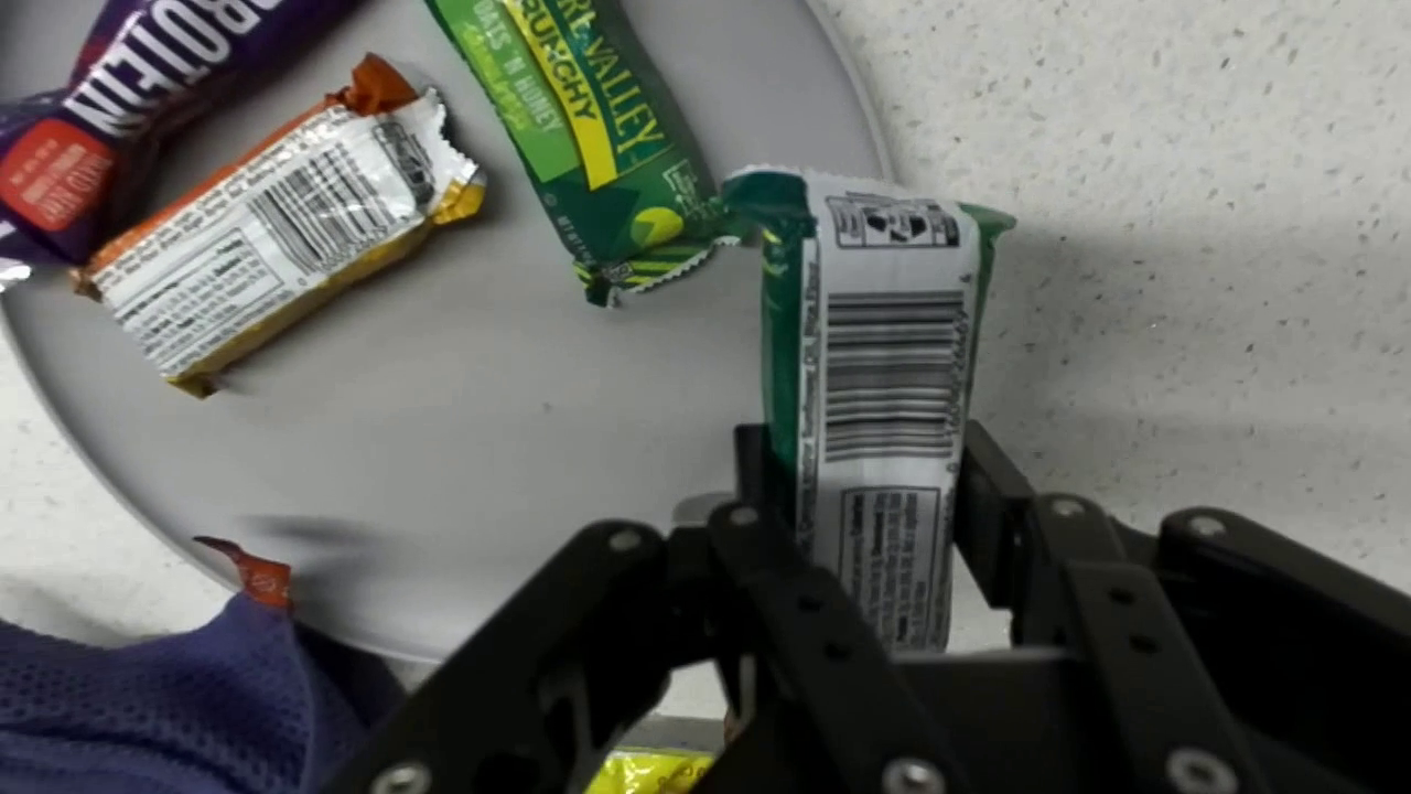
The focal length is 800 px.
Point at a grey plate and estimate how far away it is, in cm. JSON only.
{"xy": [472, 415], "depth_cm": 26.0}
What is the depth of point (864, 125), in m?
0.210
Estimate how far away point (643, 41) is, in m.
0.213
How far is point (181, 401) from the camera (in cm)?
26.2
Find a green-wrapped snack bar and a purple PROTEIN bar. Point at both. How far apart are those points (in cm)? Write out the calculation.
Green-wrapped snack bar: pixel (551, 51), depth: about 18.9 cm
Purple PROTEIN bar: pixel (169, 47), depth: about 19.2 cm
Difference in the image plane: about 9.2 cm
Depth difference = 19.2 - 18.9 = 0.3 cm
Total distance = sqrt(difference in the image plane^2 + depth difference^2) = sqrt(9.2^2 + 0.3^2) = 9.2 cm
